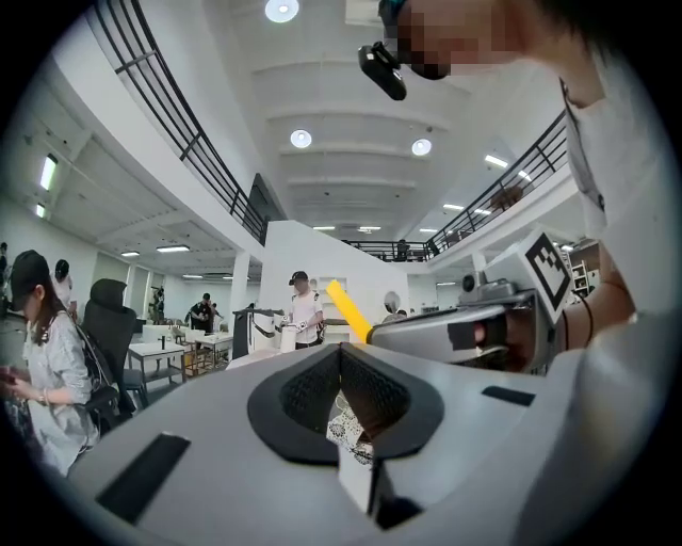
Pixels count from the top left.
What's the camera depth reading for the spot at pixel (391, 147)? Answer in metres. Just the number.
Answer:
4.17
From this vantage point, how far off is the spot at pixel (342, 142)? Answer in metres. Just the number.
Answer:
4.08
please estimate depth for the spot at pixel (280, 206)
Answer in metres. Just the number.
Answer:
5.36
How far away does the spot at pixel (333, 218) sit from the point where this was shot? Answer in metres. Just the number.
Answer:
7.32
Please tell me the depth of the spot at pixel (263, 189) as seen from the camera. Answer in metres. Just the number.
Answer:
4.80
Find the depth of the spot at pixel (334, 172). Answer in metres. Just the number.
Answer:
5.09
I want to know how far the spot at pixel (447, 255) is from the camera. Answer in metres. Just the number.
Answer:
4.59
